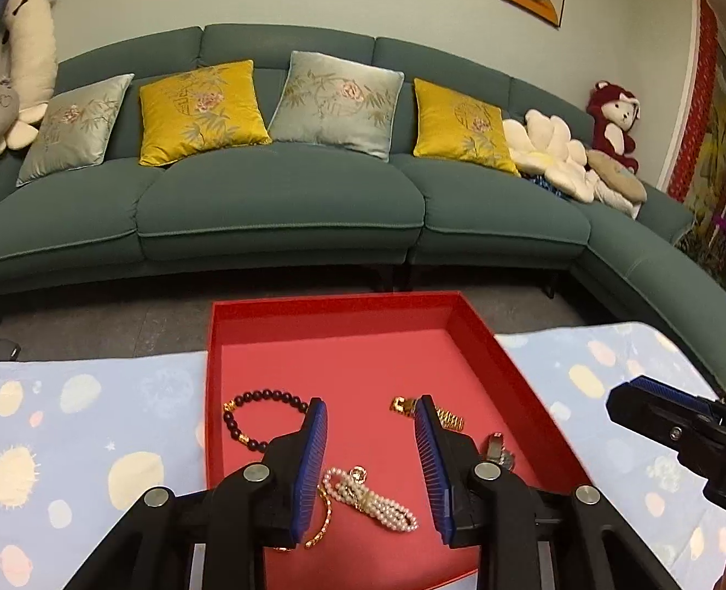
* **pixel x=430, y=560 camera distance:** 16.3 cm
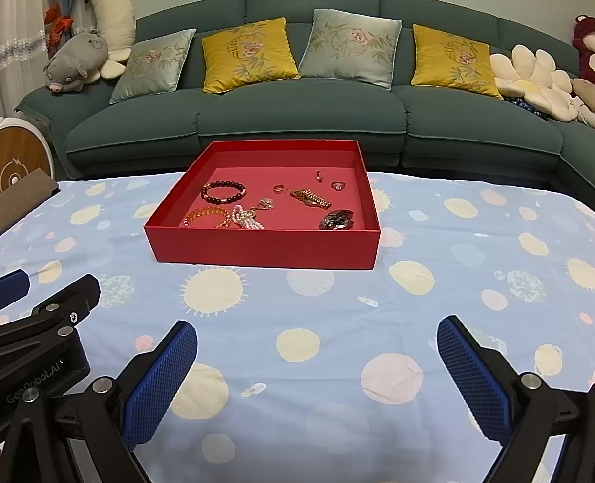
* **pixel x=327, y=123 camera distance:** 88.5 cm
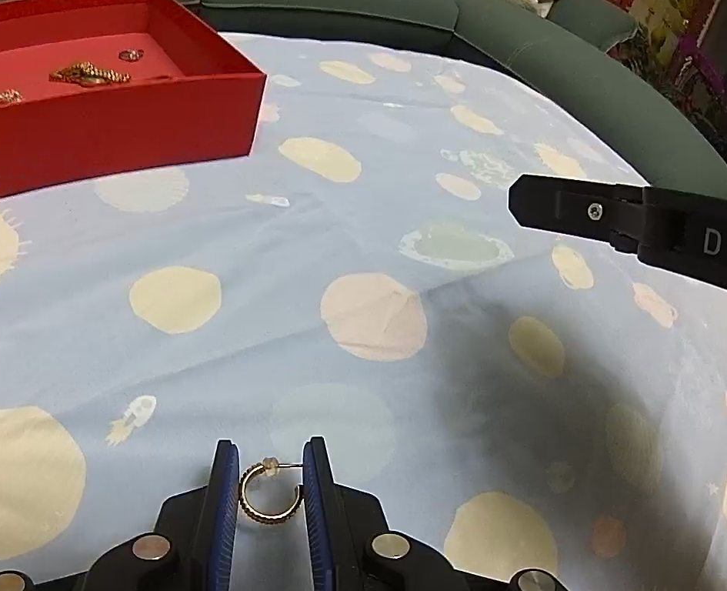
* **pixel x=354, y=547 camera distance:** 7.6 cm
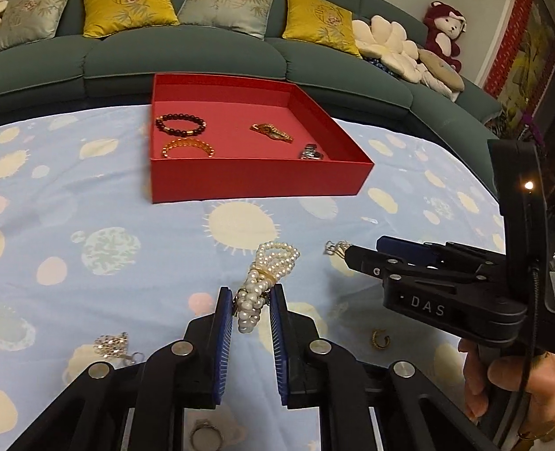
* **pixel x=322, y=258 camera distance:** 24.5 cm
